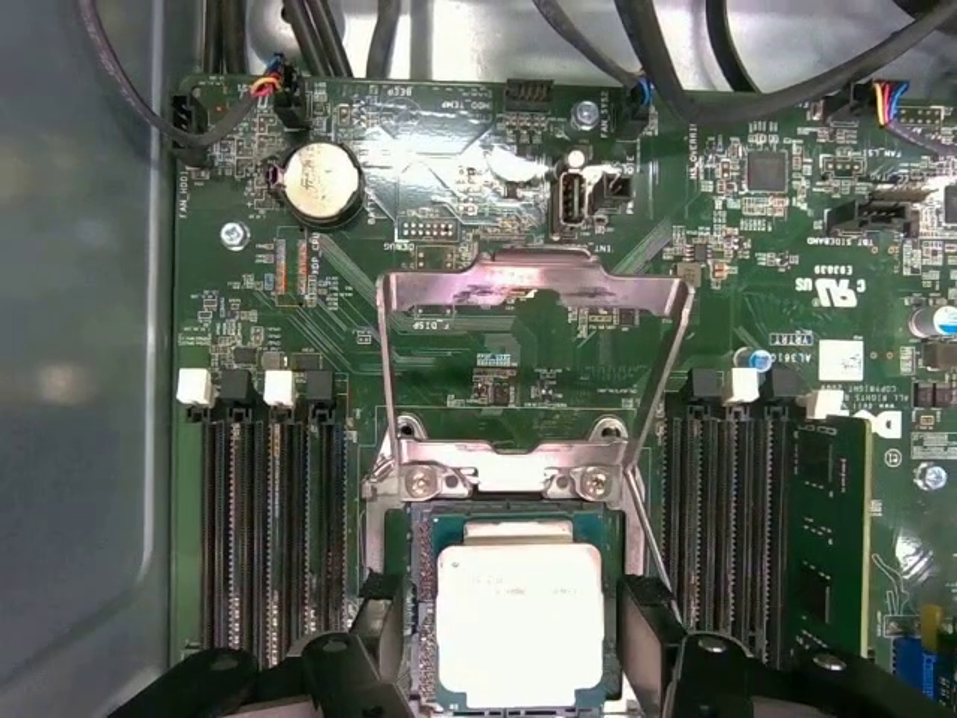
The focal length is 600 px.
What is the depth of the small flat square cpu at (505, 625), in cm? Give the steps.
True span ≈ 4.4 cm
Opposite edges: (435, 627), (603, 624)
Span in pixels = √((603 − 435)² + (627 − 624)²) = 168 px
Depth = focal length × true span / span in pixels = 600 × 4.4 / 168 = 15.7 cm
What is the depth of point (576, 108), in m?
0.163
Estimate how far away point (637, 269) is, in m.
0.165
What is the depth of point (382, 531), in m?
0.160
